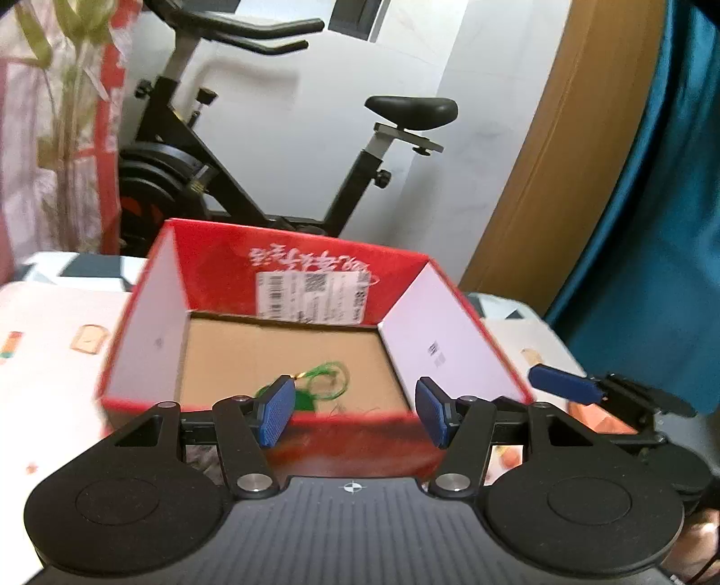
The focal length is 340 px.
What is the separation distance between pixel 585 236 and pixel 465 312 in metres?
0.666

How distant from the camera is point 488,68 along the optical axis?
2.364 ft

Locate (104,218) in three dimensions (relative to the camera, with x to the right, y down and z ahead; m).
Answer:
(-0.545, -0.185, 0.572)

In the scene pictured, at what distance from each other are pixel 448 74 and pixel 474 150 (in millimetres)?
382

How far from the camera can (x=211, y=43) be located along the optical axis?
73.9 cm

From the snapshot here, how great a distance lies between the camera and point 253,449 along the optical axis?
0.070 m

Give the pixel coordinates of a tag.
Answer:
(305,401)

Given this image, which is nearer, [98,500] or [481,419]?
[98,500]

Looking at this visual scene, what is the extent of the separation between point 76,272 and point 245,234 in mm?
287

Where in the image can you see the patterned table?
[50, 341]

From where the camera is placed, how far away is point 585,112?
0.507 meters

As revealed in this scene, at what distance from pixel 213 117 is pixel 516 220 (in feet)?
3.045

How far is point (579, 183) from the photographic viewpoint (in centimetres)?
61.8

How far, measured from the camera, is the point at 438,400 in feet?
0.338

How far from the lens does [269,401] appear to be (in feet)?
0.323

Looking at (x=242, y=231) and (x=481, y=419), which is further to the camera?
(x=242, y=231)

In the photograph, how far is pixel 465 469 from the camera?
0.062 m

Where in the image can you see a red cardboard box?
(148, 315)

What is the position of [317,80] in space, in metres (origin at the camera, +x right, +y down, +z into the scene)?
(-0.114, -0.704, 0.895)

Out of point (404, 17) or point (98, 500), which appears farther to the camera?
point (404, 17)
